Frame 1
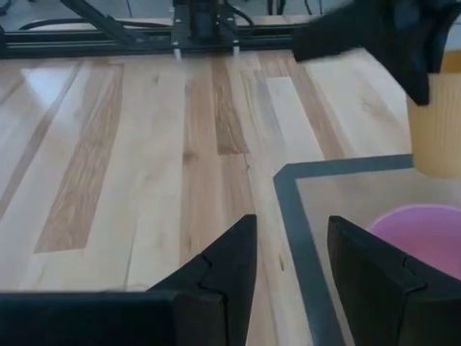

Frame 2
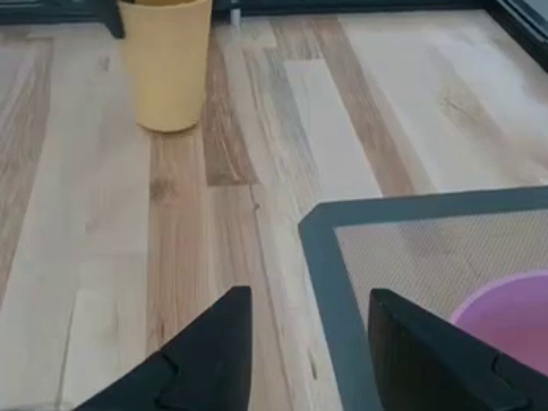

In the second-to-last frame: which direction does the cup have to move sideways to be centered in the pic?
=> Left
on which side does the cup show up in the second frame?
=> Left
